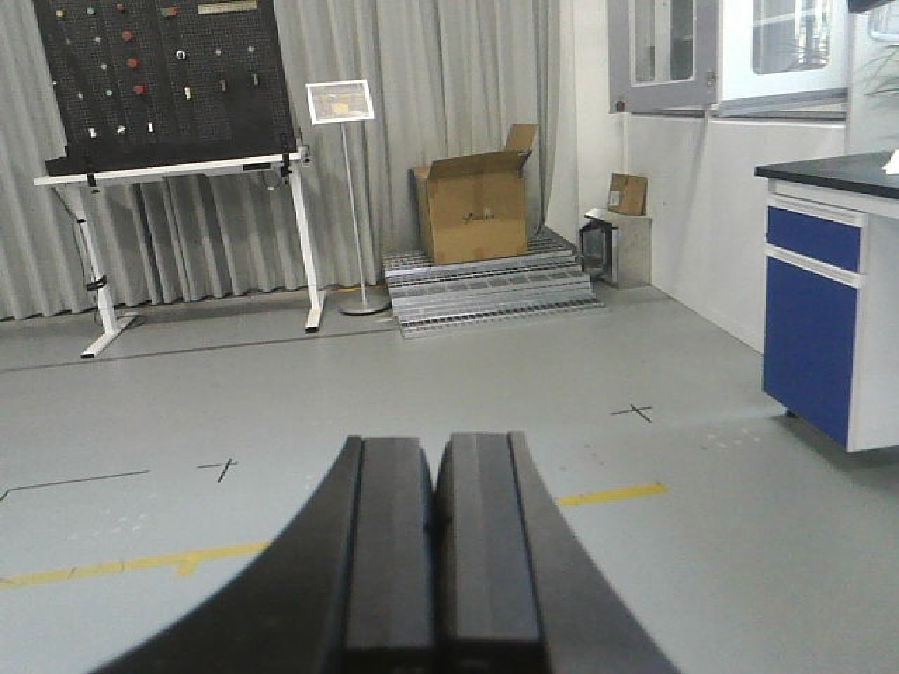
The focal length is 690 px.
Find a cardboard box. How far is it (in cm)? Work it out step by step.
Pixel: (628, 188)
Opposite edges: (625, 214), (629, 175)
Size in pixels = √((629 - 625)² + (214 - 175)²) = 39 px
True size ≈ 19.9 cm
Depth = focal length × true size / size in pixels = 690 × 19.9 / 39 = 352.1 cm
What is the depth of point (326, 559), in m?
0.08
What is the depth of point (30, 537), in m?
1.88
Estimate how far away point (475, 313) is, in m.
3.33
